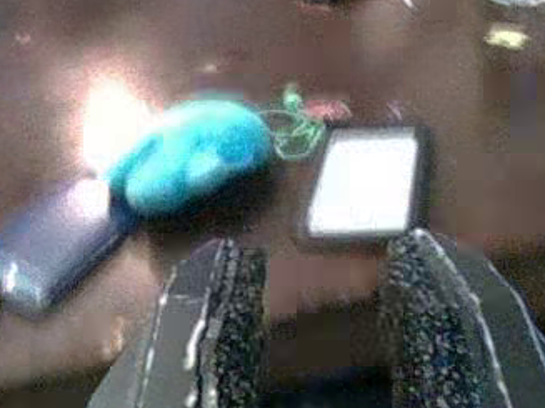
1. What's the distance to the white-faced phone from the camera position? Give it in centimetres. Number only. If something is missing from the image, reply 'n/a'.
35.1
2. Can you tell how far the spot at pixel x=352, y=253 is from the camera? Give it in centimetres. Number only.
32.1
